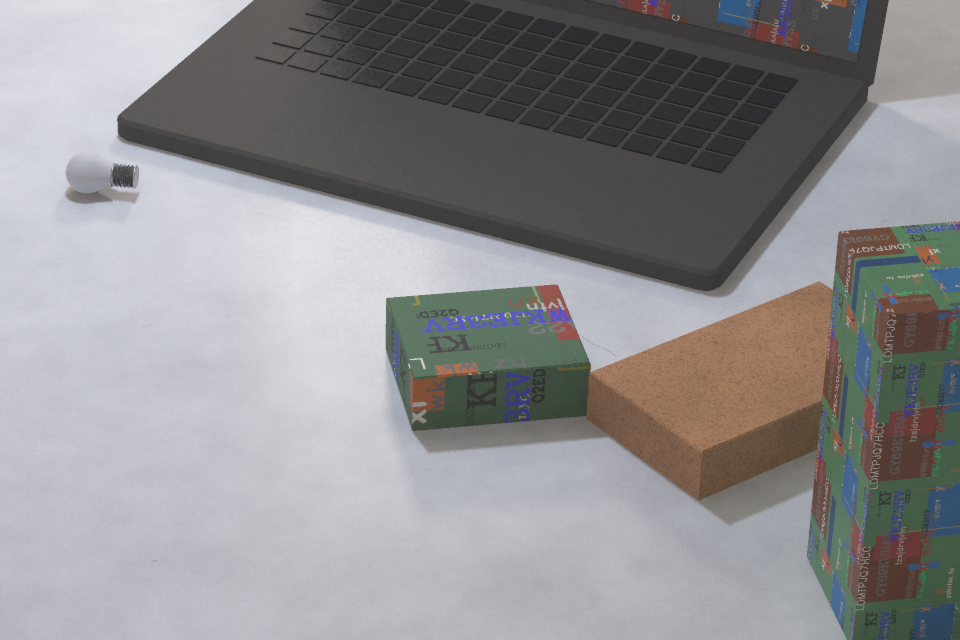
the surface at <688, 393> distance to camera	152 centimetres.
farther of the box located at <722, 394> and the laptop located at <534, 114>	The laptop.
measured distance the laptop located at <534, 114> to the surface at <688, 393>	29 centimetres.
